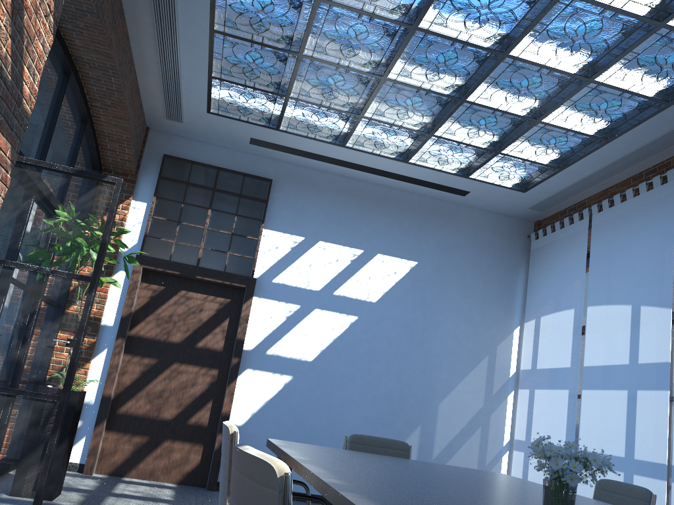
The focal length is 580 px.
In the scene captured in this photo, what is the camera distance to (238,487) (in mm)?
1804

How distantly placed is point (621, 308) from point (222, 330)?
14.3 feet

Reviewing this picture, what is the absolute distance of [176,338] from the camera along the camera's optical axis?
22.1ft

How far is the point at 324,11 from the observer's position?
4489mm

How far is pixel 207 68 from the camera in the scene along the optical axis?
18.1 feet

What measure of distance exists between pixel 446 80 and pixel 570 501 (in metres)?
3.93

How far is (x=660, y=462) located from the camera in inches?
197

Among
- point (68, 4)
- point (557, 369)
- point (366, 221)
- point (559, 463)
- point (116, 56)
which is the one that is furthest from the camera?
point (366, 221)

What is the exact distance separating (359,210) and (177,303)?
255 cm

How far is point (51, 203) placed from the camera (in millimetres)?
4153

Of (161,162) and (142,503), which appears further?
(161,162)

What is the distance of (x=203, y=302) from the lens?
690cm

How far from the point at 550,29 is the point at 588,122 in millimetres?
1430

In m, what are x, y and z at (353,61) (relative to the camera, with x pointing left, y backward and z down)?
(-0.14, -5.07, -1.86)

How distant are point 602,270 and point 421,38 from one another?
10.8 feet

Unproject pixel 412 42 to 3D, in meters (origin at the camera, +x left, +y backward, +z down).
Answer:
(-0.61, -4.68, -1.88)

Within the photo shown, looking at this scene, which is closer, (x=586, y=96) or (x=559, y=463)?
(x=559, y=463)

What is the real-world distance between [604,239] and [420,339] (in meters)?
2.43

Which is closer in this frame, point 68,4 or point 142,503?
point 68,4

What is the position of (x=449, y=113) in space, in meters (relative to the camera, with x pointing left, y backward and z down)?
(-1.09, -5.64, -1.57)

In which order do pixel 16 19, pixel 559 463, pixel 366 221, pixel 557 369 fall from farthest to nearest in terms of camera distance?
pixel 366 221 → pixel 557 369 → pixel 16 19 → pixel 559 463

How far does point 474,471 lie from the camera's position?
4.07m

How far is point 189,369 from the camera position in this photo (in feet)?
22.0
